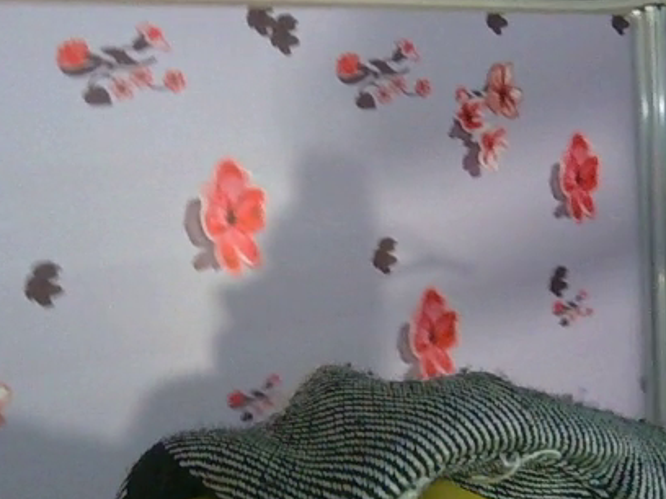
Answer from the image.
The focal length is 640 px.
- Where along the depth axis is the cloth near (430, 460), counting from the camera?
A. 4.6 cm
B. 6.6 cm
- B
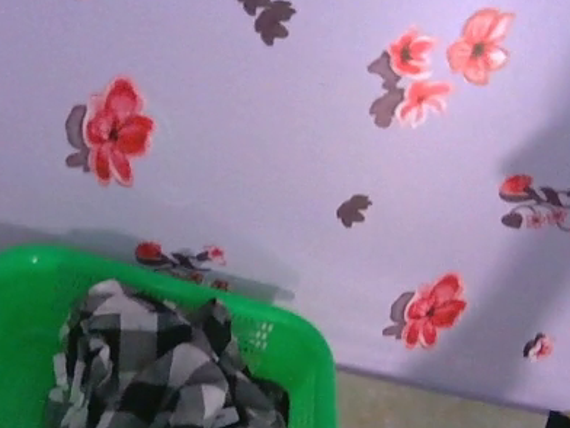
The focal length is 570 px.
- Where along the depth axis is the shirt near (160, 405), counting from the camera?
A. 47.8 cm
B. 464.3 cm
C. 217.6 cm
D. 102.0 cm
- A
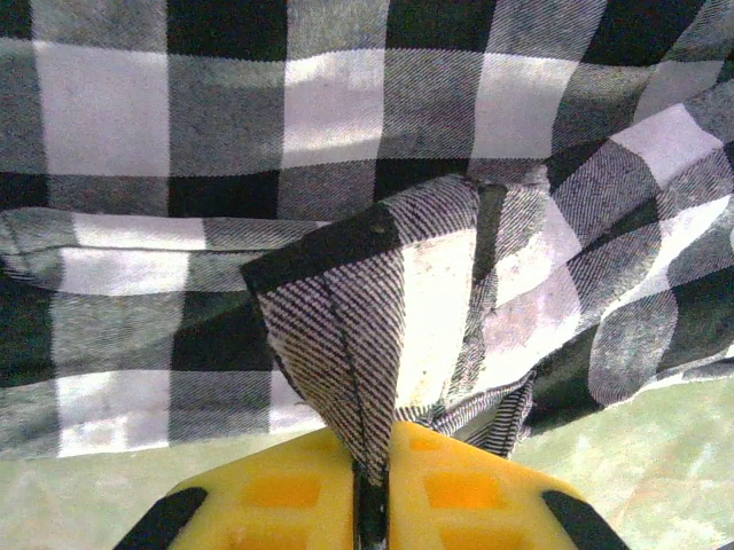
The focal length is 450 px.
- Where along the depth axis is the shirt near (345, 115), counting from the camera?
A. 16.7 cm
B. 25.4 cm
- A
